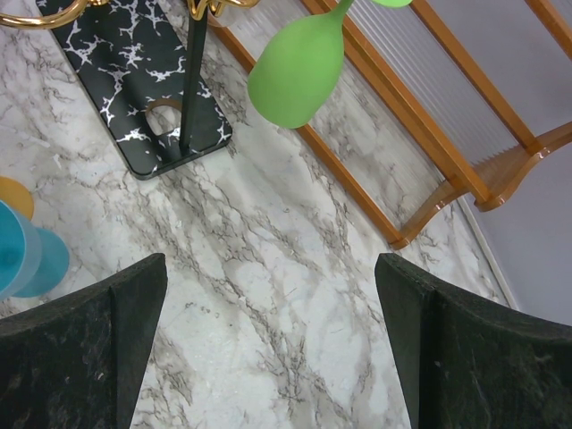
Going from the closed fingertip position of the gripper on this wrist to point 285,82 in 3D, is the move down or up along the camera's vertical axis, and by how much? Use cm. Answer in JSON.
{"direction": "up", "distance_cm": 14.2}

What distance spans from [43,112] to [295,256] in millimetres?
357

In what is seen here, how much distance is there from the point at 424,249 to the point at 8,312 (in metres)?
0.545

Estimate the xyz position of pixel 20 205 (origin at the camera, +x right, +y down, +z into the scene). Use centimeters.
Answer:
(-29.3, -1.2, 38.1)

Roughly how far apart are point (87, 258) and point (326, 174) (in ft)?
1.091

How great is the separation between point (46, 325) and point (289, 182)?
0.436 meters

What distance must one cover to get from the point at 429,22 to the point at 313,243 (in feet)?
1.065

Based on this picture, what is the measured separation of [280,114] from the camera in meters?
0.360

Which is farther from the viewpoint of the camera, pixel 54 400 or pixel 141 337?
pixel 141 337

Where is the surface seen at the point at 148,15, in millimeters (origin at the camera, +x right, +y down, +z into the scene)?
(-187, -269, 468)

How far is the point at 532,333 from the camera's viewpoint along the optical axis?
0.062 m

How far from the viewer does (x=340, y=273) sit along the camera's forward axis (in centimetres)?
49.7

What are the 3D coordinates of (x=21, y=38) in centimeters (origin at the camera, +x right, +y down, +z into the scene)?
(-32.5, -21.7, 42.6)

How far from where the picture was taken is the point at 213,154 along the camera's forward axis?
1.556 ft

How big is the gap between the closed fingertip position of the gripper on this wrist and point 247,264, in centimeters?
31.3

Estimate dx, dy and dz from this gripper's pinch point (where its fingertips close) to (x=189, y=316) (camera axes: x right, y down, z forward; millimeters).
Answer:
(-110, 101, 268)

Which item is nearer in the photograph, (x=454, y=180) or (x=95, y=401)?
(x=95, y=401)

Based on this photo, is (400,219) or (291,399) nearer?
(291,399)

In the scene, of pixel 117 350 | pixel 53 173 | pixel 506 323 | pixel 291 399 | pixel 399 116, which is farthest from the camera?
pixel 399 116

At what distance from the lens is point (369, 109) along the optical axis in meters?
0.583

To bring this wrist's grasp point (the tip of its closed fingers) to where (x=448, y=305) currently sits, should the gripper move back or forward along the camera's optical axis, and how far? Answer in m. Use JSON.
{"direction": "back", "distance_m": 0.061}

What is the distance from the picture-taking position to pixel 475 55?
1.525 ft

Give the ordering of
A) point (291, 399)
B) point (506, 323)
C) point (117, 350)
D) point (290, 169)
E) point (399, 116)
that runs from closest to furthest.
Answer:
1. point (506, 323)
2. point (117, 350)
3. point (291, 399)
4. point (290, 169)
5. point (399, 116)

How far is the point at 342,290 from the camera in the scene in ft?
1.613

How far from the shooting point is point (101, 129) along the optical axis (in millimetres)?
433

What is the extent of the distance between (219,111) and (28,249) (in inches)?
11.67

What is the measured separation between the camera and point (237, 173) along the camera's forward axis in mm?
479
